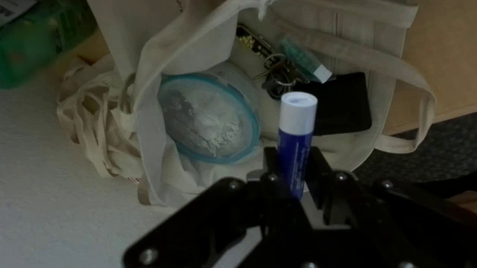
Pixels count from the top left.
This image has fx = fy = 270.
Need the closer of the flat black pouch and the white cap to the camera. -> white cap
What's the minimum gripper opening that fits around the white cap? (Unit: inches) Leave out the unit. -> 0.7
